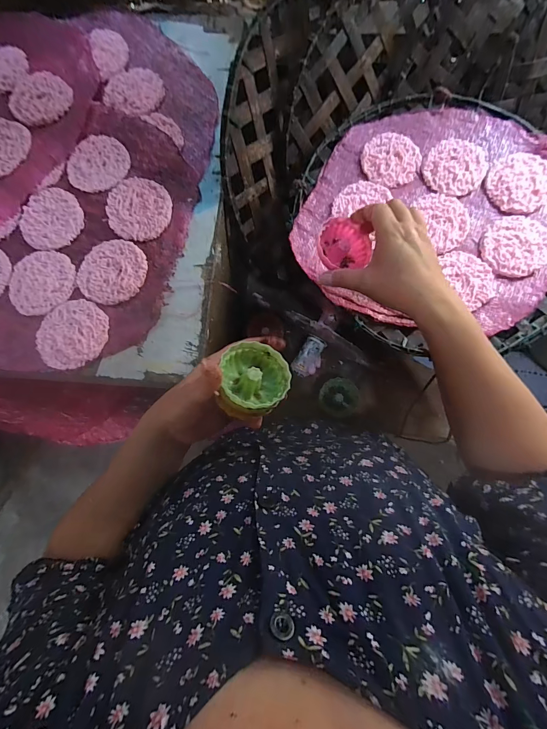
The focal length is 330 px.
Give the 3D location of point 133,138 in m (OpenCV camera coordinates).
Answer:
(-0.177, -0.287, 0.424)

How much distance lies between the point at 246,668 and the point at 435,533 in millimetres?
141

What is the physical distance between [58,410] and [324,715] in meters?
0.61

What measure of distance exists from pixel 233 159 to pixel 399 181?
8.44 inches

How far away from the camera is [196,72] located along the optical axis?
451 millimetres

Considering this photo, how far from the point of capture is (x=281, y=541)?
0.24 meters

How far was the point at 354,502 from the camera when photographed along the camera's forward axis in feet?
0.84

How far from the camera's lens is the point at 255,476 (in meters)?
0.29

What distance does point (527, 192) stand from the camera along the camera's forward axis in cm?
41.5

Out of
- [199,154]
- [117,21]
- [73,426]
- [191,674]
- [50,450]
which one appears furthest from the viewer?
[50,450]

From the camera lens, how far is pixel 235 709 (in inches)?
6.36

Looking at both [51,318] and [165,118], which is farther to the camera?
[165,118]

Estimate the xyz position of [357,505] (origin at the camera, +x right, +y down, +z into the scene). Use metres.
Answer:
(0.063, 0.107, 0.253)

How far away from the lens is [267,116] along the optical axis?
1.345ft

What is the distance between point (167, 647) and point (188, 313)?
293 millimetres

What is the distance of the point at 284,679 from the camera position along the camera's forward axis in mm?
168

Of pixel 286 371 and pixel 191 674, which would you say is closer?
pixel 191 674

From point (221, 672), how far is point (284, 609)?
43 millimetres

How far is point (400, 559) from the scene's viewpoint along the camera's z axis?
0.21 m

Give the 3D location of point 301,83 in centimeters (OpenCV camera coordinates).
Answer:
(3.4, -33.8, 40.1)

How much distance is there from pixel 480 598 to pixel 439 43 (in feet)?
2.01

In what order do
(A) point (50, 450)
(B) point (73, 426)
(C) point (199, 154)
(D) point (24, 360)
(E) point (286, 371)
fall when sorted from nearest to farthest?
(E) point (286, 371) → (D) point (24, 360) → (C) point (199, 154) → (B) point (73, 426) → (A) point (50, 450)
